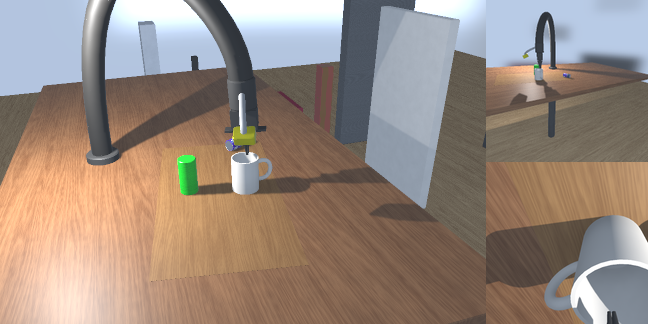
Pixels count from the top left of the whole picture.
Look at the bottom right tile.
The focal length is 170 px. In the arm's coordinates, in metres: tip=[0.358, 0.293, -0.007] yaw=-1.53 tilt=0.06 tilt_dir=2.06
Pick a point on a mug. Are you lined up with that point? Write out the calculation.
Mug: at (614, 281)
Spot straight below the gripper: (607, 254)
Gap right in the image ≈ 0.006 m
Gap up in the image ≈ -0.018 m
Image right, in the arm's axes = (cos(yaw), sin(yaw)) = (cos(-1.53), sin(-1.53)) = (0.041, -0.999)
Image up, in the arm's axes = (-sin(yaw), cos(yaw)) = (0.999, 0.041)
Move = gap right * image right + gap up * image up = 0.006 * (0.041, -0.999) + (-0.018) * (0.999, 0.041) = (-0.018, -0.007) m
Goal = tip + move = (0.358, 0.293) + (-0.018, -0.007) = (0.340, 0.286) m
Length of the move = sqrt((-0.018)^2 + (-0.007)^2) = 0.019 m
Lined up (within 0.02 m)? 0.019 < 0.02, so yes
